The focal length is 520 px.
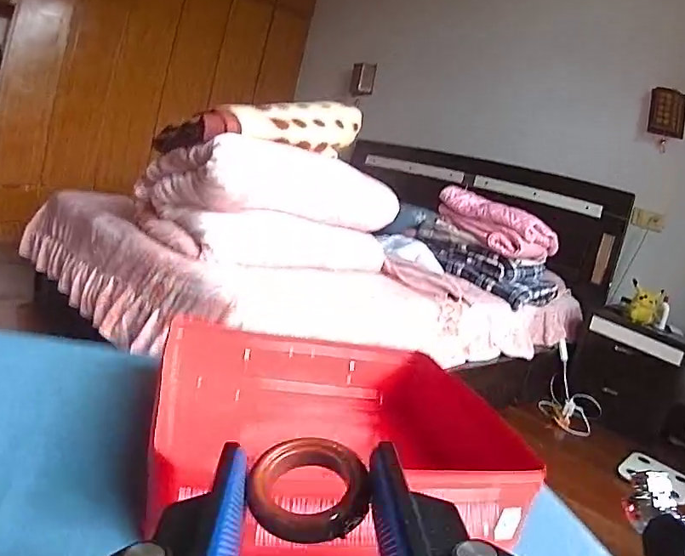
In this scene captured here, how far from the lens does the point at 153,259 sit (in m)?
1.261

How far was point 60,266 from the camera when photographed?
173.9cm

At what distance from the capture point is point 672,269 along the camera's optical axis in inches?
85.77

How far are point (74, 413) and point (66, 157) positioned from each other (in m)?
3.252

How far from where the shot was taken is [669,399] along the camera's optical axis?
1834 millimetres

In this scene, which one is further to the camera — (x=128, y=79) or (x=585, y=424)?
(x=128, y=79)

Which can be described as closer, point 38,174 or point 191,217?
point 191,217

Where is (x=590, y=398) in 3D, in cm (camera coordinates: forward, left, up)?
(205.1, -108.8, -50.0)

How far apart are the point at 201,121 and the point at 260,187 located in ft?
0.731

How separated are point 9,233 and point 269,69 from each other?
2310mm

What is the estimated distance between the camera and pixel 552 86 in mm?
2626

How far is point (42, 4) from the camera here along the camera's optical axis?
8.528ft

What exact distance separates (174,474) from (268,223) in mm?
1106

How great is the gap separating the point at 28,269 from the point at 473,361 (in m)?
2.399

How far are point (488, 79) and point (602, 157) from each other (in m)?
0.876

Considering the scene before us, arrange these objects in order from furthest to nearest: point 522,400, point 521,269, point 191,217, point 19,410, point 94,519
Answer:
point 522,400
point 521,269
point 191,217
point 19,410
point 94,519

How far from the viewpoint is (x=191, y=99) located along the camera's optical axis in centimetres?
354.3

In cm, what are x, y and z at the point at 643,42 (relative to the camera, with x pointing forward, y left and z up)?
(223.3, -160.1, 127.5)

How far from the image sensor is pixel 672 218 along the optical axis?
2.179 meters

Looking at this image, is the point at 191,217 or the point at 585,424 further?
the point at 585,424

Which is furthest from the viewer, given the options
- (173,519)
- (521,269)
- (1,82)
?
(1,82)

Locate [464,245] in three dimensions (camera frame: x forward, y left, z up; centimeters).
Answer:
(198.9, -47.1, 13.0)

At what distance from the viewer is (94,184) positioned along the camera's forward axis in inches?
127.34
